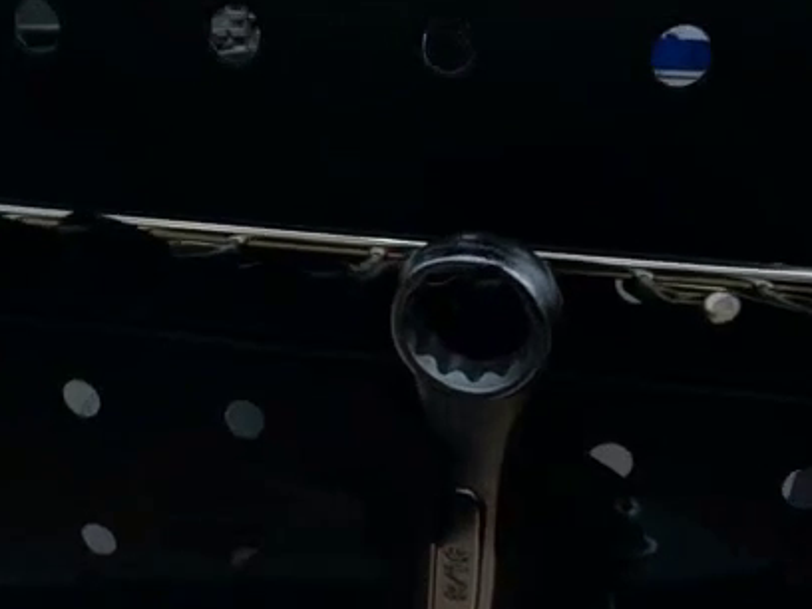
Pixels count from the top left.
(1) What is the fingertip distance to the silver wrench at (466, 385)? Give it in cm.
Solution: The fingertips are 1.7 centimeters from the silver wrench at (466, 385).
